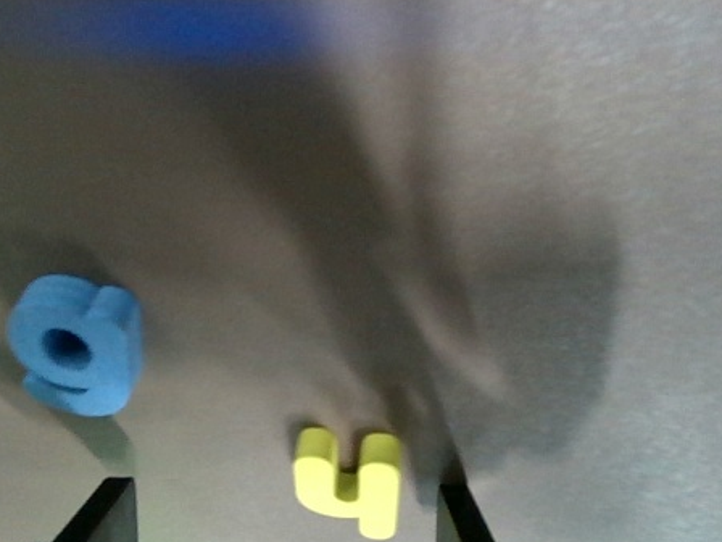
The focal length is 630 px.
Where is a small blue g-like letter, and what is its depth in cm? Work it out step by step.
Location: (74, 328)
Edges: (10, 345), (141, 345)
Apparent span = 141 - 10 = 131 px
Real span ~ 2.4 cm
Distance from the camera = focal length * real span / apparent span = 630 * 2.4 / 131 = 11.5 cm
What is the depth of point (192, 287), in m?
0.11
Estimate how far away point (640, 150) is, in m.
0.09
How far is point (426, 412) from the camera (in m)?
0.13
